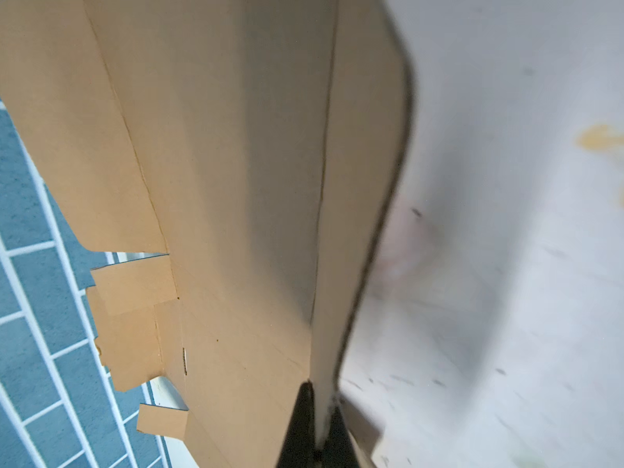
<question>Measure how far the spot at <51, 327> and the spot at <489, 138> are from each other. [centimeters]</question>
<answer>43.7</answer>
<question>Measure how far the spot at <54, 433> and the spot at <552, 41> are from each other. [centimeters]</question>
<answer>54.3</answer>
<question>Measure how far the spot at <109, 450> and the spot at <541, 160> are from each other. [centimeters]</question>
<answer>58.4</answer>
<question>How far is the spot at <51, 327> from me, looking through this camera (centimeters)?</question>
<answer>30.3</answer>
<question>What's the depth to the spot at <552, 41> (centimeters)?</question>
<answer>6.3</answer>
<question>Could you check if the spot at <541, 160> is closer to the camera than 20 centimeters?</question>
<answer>Yes.</answer>
